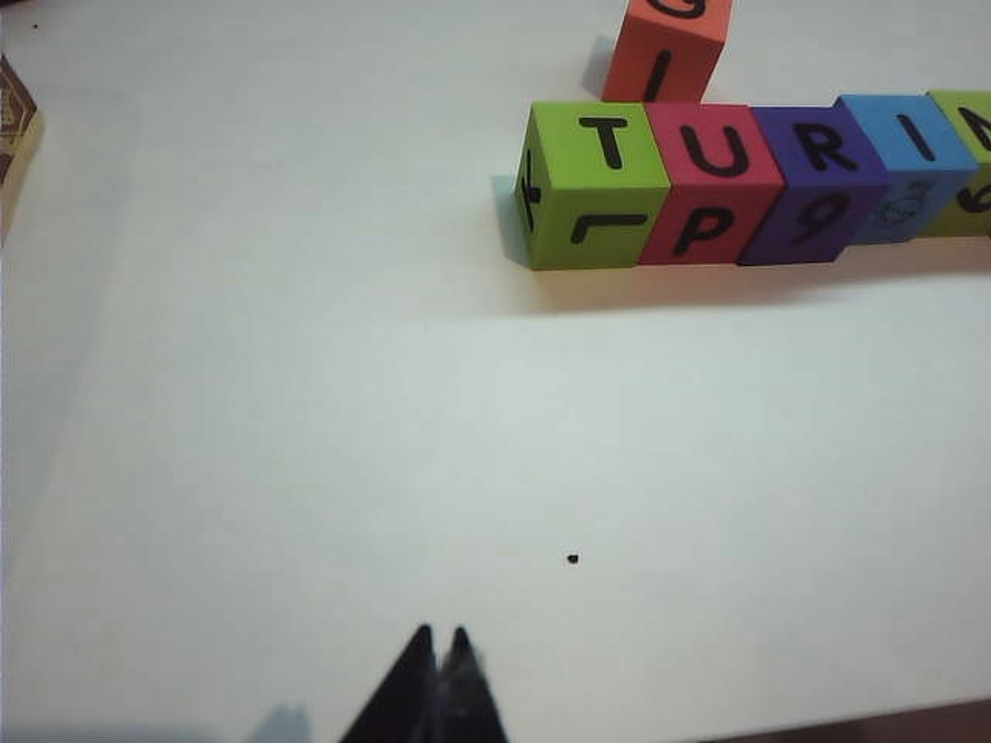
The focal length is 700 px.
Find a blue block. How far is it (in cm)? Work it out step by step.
Position in the image: (906, 127)
Opposite edges: (901, 94), (918, 232)
Span in the image = √((918 - 901)² + (232 - 94)²) = 139 px
Real span ≈ 6.7 cm
Distance from the camera = focal length × real span / span in the image = 700 × 6.7 / 139 = 33.7 cm
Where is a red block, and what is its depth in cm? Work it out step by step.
Position in the image: (723, 174)
Opposite edges: (711, 262), (715, 106)
Span in the image = √((715 - 711)² + (262 - 106)²) = 156 px
Real span ≈ 6.8 cm
Distance from the camera = focal length × real span / span in the image = 700 × 6.8 / 156 = 30.5 cm
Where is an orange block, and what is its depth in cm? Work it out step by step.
Position in the image: (672, 39)
Opposite edges: (615, 51), (720, 51)
Span in the image = 720 - 615 = 105 px
Real span ≈ 5.2 cm
Distance from the camera = focal length × real span / span in the image = 700 × 5.2 / 105 = 34.7 cm
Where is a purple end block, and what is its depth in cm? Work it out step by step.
Position in the image: (838, 178)
Opposite edges: (810, 262), (826, 108)
Span in the image = √((826 - 810)² + (262 - 108)²) = 155 px
Real span ≈ 6.9 cm
Distance from the camera = focal length × real span / span in the image = 700 × 6.9 / 155 = 31.2 cm
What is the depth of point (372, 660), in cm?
22.3
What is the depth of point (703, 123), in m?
0.307
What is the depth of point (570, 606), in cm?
24.1
